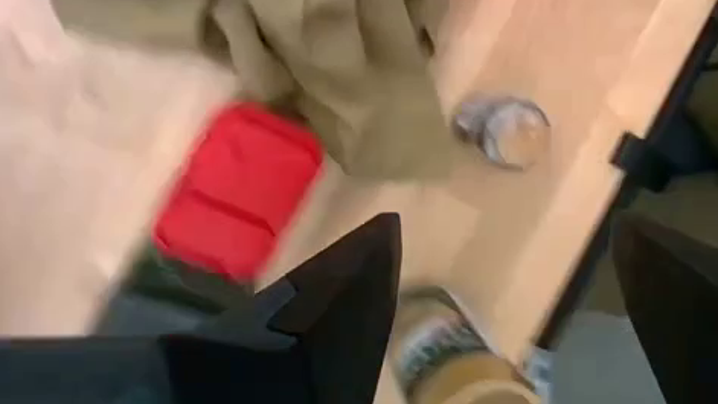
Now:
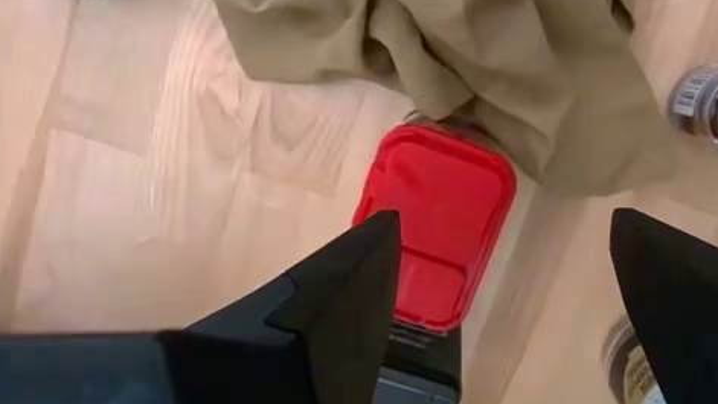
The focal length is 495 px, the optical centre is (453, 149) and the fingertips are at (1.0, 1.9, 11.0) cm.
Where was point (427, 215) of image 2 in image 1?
[248, 182]
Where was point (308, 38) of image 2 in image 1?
[145, 7]
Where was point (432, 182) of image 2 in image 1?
[254, 154]
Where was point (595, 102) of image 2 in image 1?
[397, 108]
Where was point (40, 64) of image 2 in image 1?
out of view
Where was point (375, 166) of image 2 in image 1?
[206, 137]
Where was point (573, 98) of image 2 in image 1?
[380, 102]
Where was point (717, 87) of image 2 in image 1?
[485, 110]
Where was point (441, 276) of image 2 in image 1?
[252, 233]
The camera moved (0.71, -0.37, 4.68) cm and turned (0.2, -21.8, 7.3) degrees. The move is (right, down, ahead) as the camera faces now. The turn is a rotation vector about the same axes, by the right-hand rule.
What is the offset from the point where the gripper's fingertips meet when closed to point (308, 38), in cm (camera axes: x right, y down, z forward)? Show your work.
In image 1: (145, 7)
Lens distortion: small
Corrected for the turn = (145, 7) rotated by (-0.2, 21.8, -7.3) degrees = (352, 52)
Disparity in x = 352 − 308 = 44 px
Pixels from centre = 352 − 453 = -101 px
Depth = (focal length × move right − pixels from centre × move ahead) / disparity = (495 × 0.71 − (-101) × 4.68) / 44 = (351.45 − (-472.68)) / 44 = 824.13 / 44 = 18.7 cm
Right of the camera = (x − centre x) × depth / focal length = (308 − 453) × 18.7 / 495 = -5.5 cm
Down from the camera = (y − centre y) × depth / focal length = (38 − 149) × 18.7 / 495 = -4.2 cm
Offset = (right, down, depth) − fingertips = (-5.5, -4.2, 18.7) − (1.0, 1.9, 11.0) = (-6.5, -6.1, 7.7) cm
If I closed now, would that point be between the fingertips? no
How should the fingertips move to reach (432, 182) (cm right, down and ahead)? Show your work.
In image 1: (254, 154)
Lens distortion: small
Corrected for the turn = (254, 154) rotated by (-0.2, 21.8, -7.3) degrees = (454, 167)
Disparity in x = 454 − 432 = 22 px
Pixels from centre = 454 − 453 = 1 px
Depth = (focal length × move right − pixels from centre × move ahead) / disparity = (495 × 0.71 − 1 × 4.68) / 22 = (351.45 − 4.68) / 22 = 346.77 / 22 = 15.8 cm
Right of the camera = (x − centre x) × depth / focal length = (432 − 453) × 15.8 / 495 = -0.7 cm
Down from the camera = (y − centre y) × depth / focal length = (182 − 149) × 15.8 / 495 = 1.1 cm
Offset = (right, down, depth) − fingertips = (-0.7, 1.1, 15.8) − (1.0, 1.9, 11.0) = (-1.7, -0.8, 4.8) cm
If I closed now, would that point be between the fingertips? no
